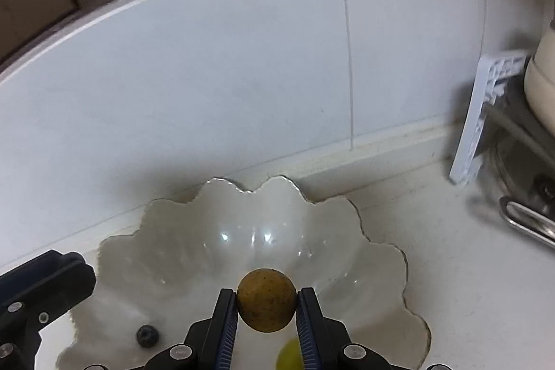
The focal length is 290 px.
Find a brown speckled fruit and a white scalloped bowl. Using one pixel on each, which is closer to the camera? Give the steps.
Brown speckled fruit: pixel (266, 293), depth ~ 11.3 cm
White scalloped bowl: pixel (162, 276), depth ~ 27.2 cm
Comparison: 11.3 < 27.2
Closer to the camera: brown speckled fruit
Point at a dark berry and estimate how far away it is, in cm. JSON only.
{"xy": [147, 335], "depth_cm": 23.7}
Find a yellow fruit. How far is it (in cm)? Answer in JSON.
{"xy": [289, 365], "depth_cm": 18.0}
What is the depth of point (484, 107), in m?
0.203
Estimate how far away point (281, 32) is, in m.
0.195
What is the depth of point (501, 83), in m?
0.191
